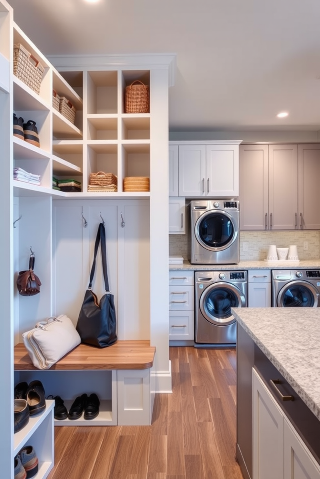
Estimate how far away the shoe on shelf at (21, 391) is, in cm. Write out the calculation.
Endpoints: (22, 381), (22, 399)
Actual size ≈ 11.1 cm
Size in the image = 399 − 381 = 18 px
Focal length ≈ 290 px
Distance from the camera = focal length × actual size ÷ size in the image = 290 × 11.1 ÷ 18 = 178.8 cm
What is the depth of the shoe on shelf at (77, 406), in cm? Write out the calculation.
Endpoints: (84, 393), (72, 420)
Actual size ≈ 20.7 cm
Size in the image = √((84 − 72)² + (420 − 393)²) = 30 px
Distance from the camera = focal length × actual size ÷ size in the image = 290 × 20.7 ÷ 30 = 200.1 cm
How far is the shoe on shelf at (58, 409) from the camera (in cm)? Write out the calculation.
Endpoints: (52, 395), (61, 420)
Actual size ≈ 18.7 cm
Size in the image = √((61 − 52)² + (420 − 395)²) = 27 px
Distance from the camera = focal length × actual size ÷ size in the image = 290 × 18.7 ÷ 27 = 200.9 cm
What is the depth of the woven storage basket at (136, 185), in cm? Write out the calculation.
Endpoints: (123, 184), (149, 184)
Actual size ≈ 20.0 cm
Size in the image = 149 − 123 = 26 px
Distance from the camera = focal length × actual size ÷ size in the image = 290 × 20.0 ÷ 26 = 223.1 cm
